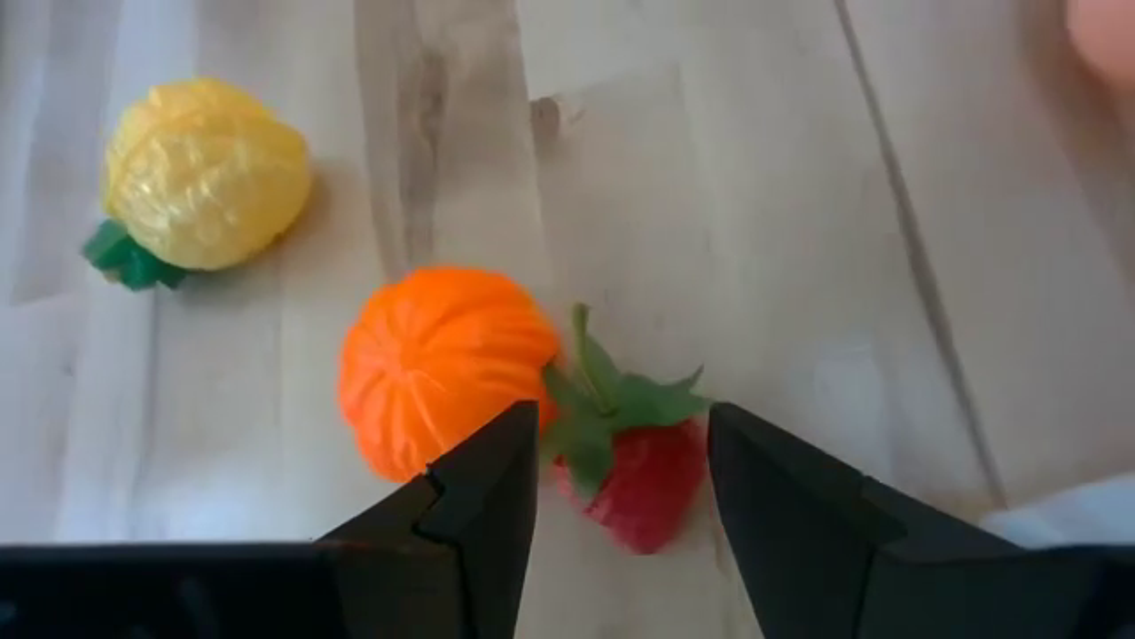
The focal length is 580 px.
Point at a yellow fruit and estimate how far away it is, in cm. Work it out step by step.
Location: (206, 178)
Endpoints: (146, 247), (259, 103)
Apparent size = √((259 − 146)² + (247 − 103)²) = 183 px
Real size ≈ 5.1 cm
Depth = focal length × real size / apparent size = 580 × 5.1 / 183 = 16.2 cm
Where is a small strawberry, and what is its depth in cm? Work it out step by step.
Location: (625, 442)
Endpoints: (551, 396), (700, 479)
Apparent size = √((700 − 551)² + (479 − 396)²) = 171 px
Real size ≈ 3.8 cm
Depth = focal length × real size / apparent size = 580 × 3.8 / 171 = 12.9 cm
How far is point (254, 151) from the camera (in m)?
0.156
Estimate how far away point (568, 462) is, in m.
0.126
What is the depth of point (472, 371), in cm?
11.5
